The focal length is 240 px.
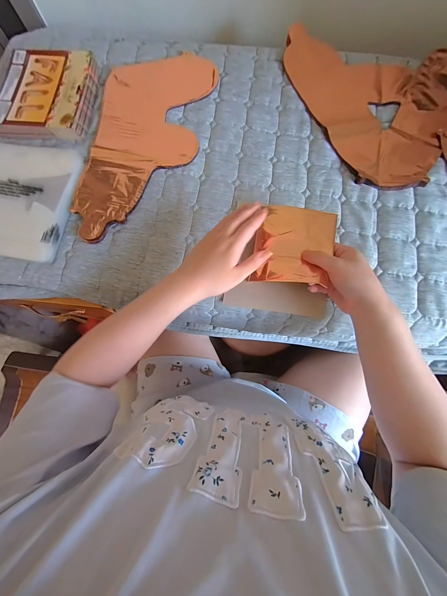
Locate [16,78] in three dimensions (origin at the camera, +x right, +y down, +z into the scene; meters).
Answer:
(-0.417, -0.442, 0.486)

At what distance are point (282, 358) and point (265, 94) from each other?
90.8 cm

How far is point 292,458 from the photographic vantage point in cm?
25.5

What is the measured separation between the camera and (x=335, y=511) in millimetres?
211

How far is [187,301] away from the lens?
33.7 centimetres

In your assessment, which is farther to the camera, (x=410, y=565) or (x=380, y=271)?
(x=380, y=271)

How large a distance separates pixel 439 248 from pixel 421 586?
0.440 meters

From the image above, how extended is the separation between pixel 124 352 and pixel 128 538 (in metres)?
0.210

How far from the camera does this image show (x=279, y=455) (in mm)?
255

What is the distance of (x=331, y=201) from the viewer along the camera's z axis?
1.443ft

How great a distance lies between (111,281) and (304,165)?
16.22 inches

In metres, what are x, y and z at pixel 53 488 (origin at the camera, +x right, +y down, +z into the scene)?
(-0.145, 0.162, 0.206)

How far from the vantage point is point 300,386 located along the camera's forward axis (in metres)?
0.605

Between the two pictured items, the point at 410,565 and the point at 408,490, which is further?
the point at 408,490

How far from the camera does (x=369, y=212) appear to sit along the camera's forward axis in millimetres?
429

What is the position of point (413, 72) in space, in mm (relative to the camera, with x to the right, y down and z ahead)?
(384, -456, 488)

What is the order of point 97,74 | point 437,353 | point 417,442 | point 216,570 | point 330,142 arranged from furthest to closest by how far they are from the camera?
point 437,353 > point 97,74 > point 330,142 > point 417,442 > point 216,570

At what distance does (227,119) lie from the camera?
1.610ft

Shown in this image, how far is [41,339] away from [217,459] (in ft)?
2.163

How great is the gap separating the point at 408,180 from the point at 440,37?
429 mm

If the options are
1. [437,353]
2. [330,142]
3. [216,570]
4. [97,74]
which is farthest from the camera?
[437,353]

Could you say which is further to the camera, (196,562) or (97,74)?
(97,74)

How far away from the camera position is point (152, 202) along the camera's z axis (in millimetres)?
444
